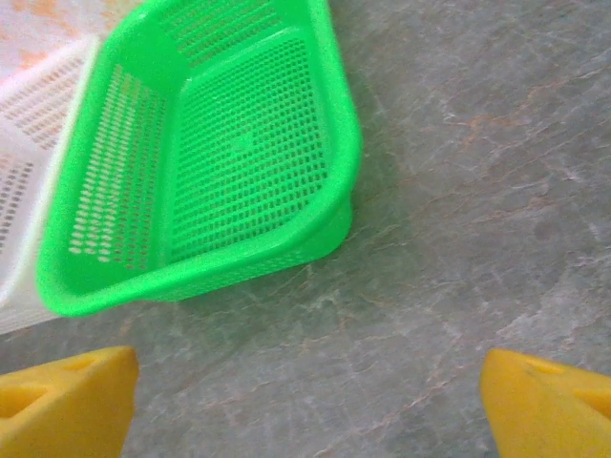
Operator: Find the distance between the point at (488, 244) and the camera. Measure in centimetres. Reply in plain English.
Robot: The point at (488, 244) has a depth from the camera of 24.8 centimetres.
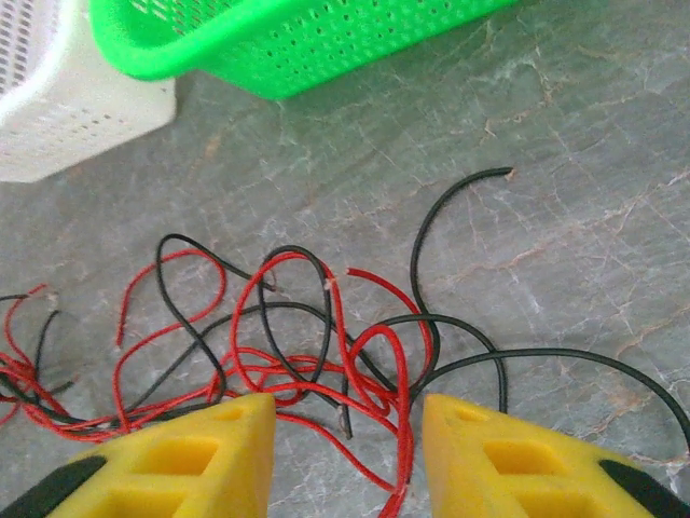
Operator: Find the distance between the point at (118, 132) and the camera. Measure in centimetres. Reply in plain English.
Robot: The point at (118, 132) has a depth from the camera of 31.3 centimetres.
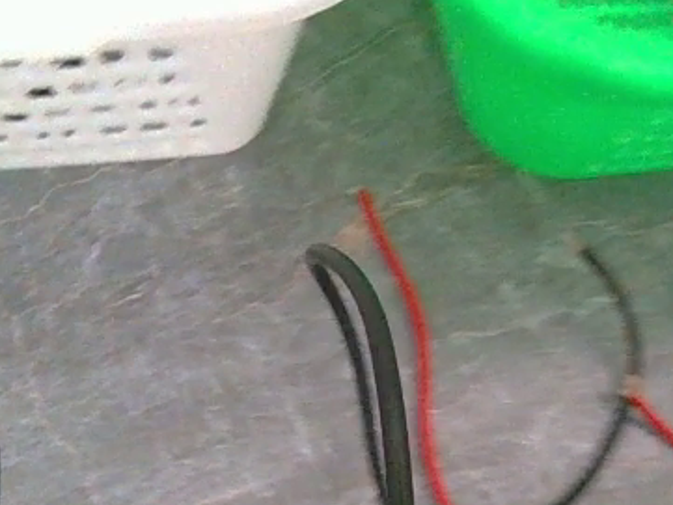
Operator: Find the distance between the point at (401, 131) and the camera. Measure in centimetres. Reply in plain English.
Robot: The point at (401, 131) has a depth from the camera of 25.6 centimetres.
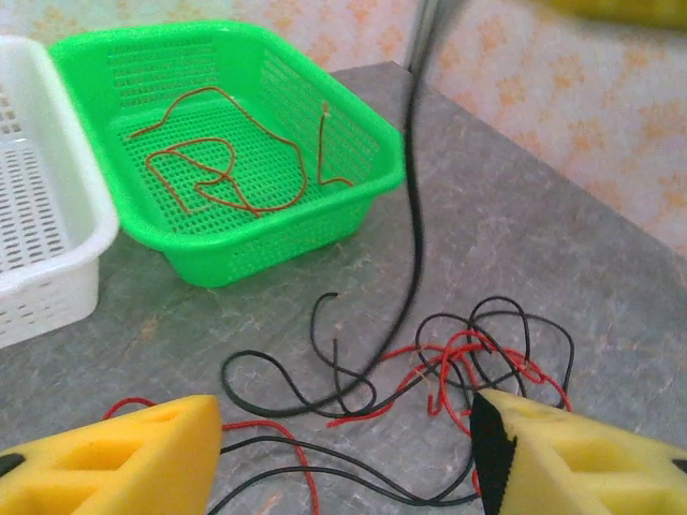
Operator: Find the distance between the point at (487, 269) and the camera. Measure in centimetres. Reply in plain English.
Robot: The point at (487, 269) has a depth from the camera of 44.5 centimetres.
